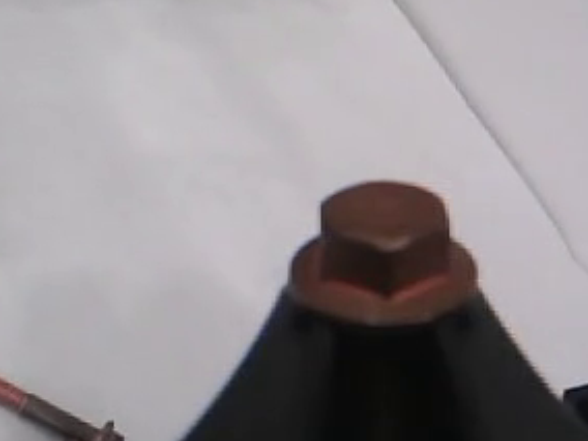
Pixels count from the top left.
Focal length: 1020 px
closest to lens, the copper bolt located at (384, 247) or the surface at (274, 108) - the copper bolt located at (384, 247)
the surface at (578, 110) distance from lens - 79.2 cm
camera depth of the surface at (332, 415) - 10.1 cm
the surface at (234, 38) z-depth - 69.7 cm
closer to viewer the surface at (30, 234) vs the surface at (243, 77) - the surface at (30, 234)
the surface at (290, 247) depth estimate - 60.5 cm
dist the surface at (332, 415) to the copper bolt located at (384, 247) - 1.7 cm
